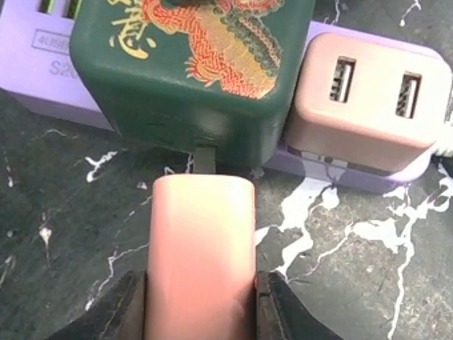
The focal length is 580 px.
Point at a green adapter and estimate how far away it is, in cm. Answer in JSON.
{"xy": [185, 68], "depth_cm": 13.7}
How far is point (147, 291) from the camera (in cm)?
13.5
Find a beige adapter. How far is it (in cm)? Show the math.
Location: (365, 122)
Opposite edges: (355, 164), (385, 44)
Size in the image = √((385 - 355)² + (164 - 44)²) = 124 px
Real size ≈ 3.5 cm
Depth = focal length × real size / size in the image = 580 × 3.5 / 124 = 16.4 cm
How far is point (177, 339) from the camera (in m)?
0.129
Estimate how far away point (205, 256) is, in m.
0.137
